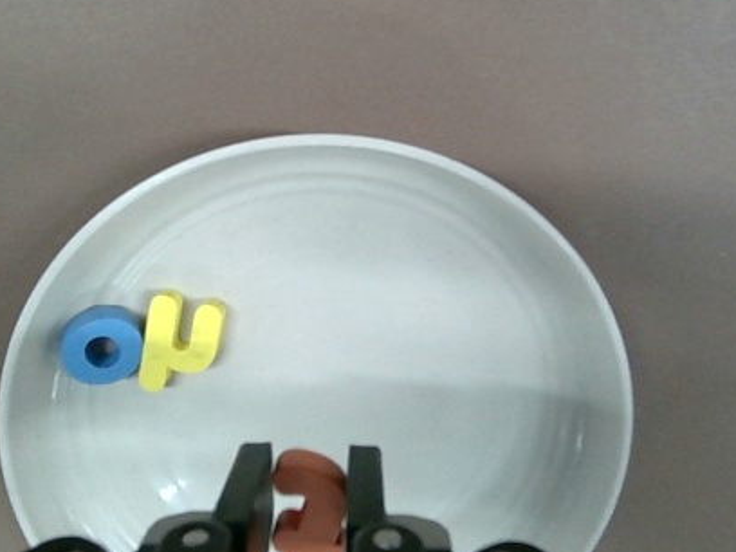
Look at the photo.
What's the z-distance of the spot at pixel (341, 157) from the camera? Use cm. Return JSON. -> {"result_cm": 20.1}
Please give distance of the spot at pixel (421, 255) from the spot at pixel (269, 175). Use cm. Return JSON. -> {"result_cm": 5.5}
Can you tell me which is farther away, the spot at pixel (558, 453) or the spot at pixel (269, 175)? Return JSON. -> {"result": "spot at pixel (558, 453)"}
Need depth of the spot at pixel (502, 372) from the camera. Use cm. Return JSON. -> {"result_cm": 24.0}
